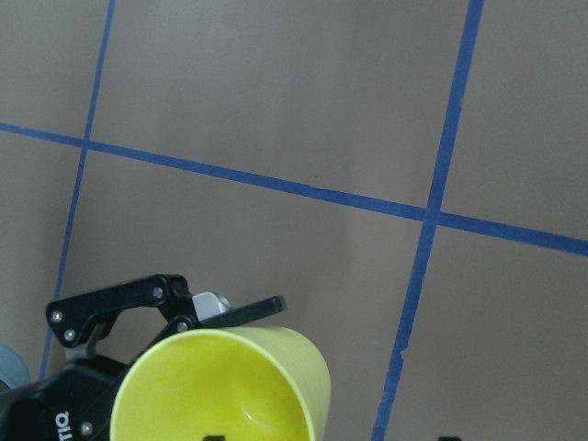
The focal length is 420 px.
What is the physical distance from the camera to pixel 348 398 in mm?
335

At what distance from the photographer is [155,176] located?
0.446 meters

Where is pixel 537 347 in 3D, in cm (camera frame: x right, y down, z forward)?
(16.0, 8.5, 27.8)

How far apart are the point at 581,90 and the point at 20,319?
0.639 meters

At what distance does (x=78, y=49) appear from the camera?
1.703 ft

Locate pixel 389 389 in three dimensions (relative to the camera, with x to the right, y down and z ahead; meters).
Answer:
(0.072, 0.129, 0.320)

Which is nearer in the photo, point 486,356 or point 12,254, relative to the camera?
point 486,356

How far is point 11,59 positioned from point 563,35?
2.155 ft

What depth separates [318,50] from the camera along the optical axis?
0.366 metres

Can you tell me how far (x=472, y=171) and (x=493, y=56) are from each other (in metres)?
0.083

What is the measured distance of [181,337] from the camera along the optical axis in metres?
0.174

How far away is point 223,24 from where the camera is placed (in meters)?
0.415

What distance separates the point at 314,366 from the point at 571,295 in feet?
0.625

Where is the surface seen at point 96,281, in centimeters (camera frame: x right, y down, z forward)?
(-22.3, 7.1, 48.0)

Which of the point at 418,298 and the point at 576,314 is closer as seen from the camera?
the point at 576,314

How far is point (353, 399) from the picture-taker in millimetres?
333

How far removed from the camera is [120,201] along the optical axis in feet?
1.538

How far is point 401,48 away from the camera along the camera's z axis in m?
0.331

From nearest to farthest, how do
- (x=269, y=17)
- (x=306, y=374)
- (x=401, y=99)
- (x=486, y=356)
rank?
(x=306, y=374)
(x=486, y=356)
(x=401, y=99)
(x=269, y=17)

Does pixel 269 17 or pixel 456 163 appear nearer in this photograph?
pixel 456 163

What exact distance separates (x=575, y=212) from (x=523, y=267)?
1.88 inches

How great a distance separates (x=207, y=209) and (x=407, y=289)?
0.203 m

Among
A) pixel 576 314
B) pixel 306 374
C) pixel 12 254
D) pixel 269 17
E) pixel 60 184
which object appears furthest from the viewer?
pixel 12 254
